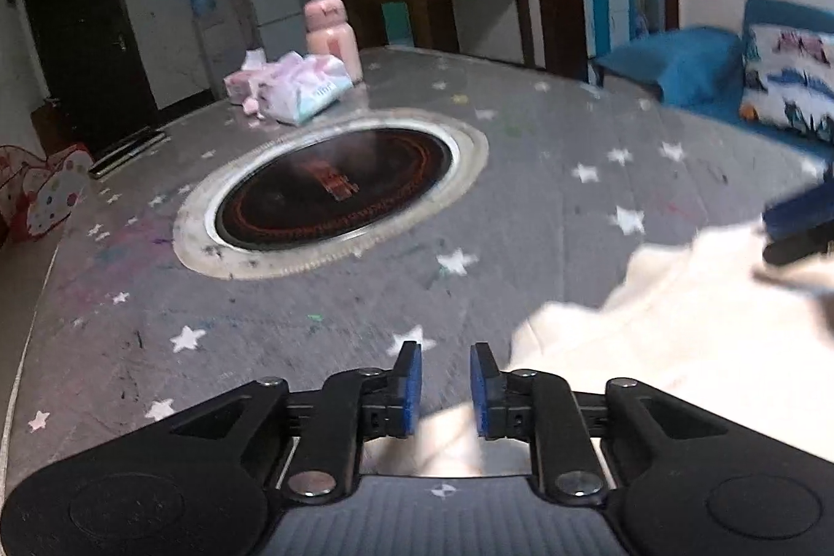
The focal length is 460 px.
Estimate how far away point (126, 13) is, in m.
3.23
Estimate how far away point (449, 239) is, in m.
0.31
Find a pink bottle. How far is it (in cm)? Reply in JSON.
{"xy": [328, 29], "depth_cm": 65.6}
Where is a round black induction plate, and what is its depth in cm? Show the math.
Position in the image: (338, 185)
Edge pixels: (215, 227), (449, 148)
Size in the image = √((449 − 215)² + (227 − 148)²) = 247 px
Physical size ≈ 23.7 cm
Depth = focal length × physical size ÷ size in the image = 460 × 23.7 ÷ 247 = 44.1 cm
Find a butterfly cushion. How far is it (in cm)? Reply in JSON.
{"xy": [816, 85], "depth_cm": 100.3}
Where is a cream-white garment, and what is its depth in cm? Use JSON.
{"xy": [802, 354], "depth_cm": 15.5}
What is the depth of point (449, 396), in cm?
20.2
